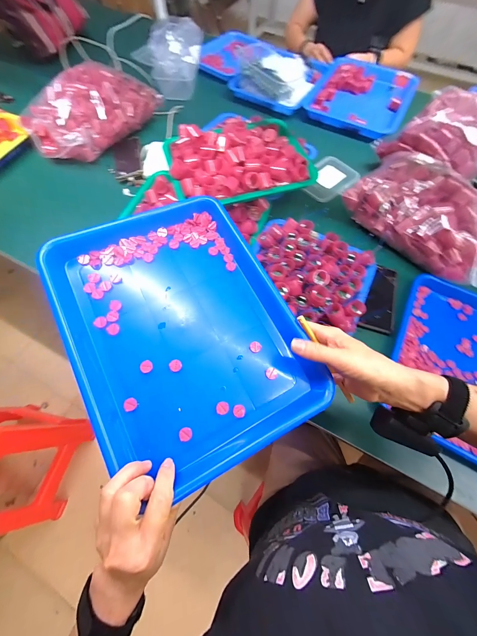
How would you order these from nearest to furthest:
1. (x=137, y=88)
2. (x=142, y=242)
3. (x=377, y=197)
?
(x=142, y=242) → (x=377, y=197) → (x=137, y=88)

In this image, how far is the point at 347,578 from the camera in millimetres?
214

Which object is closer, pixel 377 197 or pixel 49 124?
pixel 377 197

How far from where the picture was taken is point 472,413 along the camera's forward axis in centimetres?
24.6

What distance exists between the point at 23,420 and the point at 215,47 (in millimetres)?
1698

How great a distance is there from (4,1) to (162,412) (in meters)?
1.476

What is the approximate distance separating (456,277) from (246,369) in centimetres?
50.2

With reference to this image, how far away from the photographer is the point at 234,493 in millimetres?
1003

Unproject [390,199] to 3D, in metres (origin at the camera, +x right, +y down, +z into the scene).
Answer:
(0.328, -0.255, 0.536)

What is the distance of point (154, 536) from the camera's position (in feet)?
0.692

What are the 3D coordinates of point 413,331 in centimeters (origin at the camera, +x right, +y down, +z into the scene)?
(35.8, 2.8, 50.9)

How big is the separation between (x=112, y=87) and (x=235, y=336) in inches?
31.80

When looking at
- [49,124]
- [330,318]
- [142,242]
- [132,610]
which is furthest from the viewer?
[49,124]

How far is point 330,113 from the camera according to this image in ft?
2.585

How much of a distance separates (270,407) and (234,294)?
153mm

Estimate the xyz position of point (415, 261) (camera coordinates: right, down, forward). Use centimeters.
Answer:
(40.0, -12.7, 56.1)

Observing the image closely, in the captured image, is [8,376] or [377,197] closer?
[377,197]

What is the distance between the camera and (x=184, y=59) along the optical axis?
78.7 centimetres

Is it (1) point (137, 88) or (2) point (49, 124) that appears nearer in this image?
(2) point (49, 124)

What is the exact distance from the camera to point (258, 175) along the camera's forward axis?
530 mm

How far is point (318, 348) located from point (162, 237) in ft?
0.859

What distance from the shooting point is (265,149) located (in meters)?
0.563

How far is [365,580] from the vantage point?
209 mm
